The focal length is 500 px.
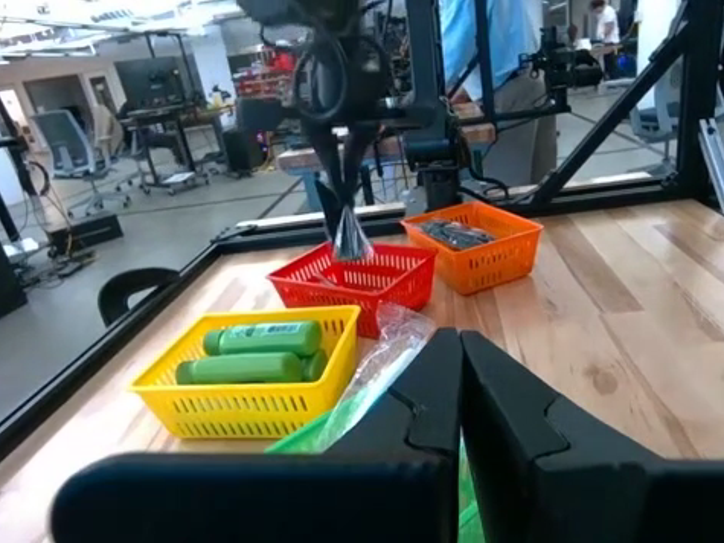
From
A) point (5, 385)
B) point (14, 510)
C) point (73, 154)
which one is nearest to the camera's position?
point (14, 510)

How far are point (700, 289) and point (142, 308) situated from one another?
0.613m

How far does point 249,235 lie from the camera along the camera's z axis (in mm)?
830

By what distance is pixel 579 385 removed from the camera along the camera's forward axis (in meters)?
0.355

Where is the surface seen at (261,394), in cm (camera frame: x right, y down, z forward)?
(-6.8, 8.5, 34.9)

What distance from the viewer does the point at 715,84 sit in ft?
1.993

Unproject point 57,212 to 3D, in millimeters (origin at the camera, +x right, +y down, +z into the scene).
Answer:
(-2327, -450, 4034)

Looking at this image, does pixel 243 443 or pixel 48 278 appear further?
pixel 48 278

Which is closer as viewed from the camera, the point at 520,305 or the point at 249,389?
the point at 249,389

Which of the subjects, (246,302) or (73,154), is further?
(73,154)

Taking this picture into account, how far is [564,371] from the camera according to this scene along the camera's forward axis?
0.374 metres

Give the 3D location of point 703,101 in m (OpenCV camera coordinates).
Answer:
(0.459, -0.229, 0.617)

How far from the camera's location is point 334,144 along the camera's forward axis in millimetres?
471

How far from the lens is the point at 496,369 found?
8.1 cm

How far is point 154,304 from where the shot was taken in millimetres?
633

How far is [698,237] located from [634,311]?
20.3 cm

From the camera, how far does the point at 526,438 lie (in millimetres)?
60

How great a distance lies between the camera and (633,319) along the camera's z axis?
41.9 cm

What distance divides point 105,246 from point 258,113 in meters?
3.728

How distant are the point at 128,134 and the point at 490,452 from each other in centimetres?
500.8

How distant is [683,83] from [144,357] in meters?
0.745

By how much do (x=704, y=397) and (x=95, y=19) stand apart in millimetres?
4980

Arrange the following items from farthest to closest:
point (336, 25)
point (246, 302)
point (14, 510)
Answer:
1. point (246, 302)
2. point (336, 25)
3. point (14, 510)
